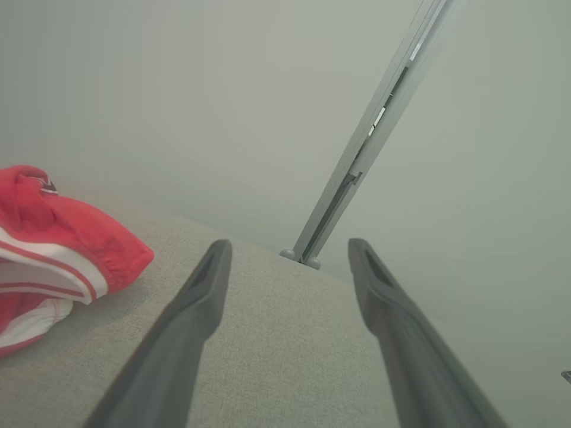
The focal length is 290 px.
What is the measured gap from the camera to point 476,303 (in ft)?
2.634

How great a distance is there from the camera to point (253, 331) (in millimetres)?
297

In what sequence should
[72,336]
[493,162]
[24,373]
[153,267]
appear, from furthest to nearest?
[493,162] → [153,267] → [72,336] → [24,373]

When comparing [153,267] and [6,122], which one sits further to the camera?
[6,122]

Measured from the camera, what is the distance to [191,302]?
0.076m

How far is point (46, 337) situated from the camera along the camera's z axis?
0.212m

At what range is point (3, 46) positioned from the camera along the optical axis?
24.22 inches

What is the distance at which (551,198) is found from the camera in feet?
2.220

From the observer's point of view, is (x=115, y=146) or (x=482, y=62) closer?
(x=482, y=62)

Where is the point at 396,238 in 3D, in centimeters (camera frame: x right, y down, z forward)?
(28.8, 6.5, 75.3)

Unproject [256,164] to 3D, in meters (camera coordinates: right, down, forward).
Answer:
(-0.069, -0.113, 0.691)

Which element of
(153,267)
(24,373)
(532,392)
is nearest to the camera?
(24,373)

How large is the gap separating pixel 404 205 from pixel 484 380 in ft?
1.378

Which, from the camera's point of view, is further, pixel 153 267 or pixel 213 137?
pixel 213 137

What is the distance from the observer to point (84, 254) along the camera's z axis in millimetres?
196

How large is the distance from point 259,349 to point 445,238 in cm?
63.9

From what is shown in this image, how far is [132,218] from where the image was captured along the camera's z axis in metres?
0.402

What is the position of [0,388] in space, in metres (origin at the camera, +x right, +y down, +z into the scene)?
(-0.179, 0.109, 0.173)

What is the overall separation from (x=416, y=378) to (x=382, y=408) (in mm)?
278

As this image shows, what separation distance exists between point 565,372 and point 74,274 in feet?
4.423

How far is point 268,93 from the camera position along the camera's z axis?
632 mm

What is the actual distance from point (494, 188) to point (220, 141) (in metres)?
0.656

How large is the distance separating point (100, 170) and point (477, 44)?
87.8 centimetres
